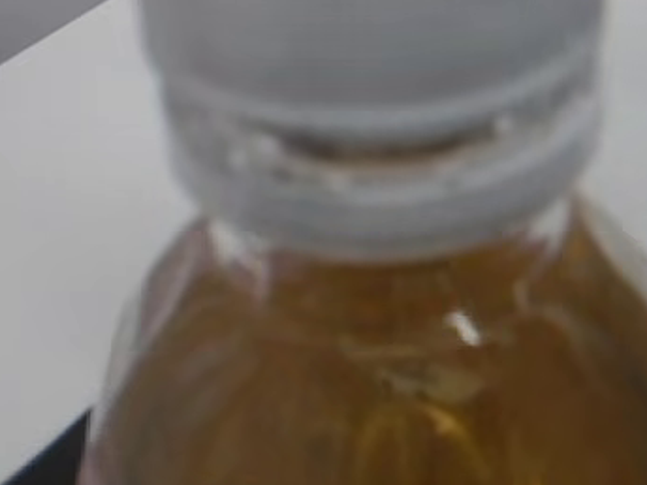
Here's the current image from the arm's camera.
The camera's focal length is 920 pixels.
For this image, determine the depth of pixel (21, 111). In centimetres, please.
43.5 cm.
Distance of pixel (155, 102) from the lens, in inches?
16.5 in.
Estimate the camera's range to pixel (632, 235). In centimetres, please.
30.8 cm.
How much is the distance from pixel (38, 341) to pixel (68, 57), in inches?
7.4 in.
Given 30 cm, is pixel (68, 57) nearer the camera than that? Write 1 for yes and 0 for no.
0
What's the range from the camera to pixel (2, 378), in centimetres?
31.4 cm.
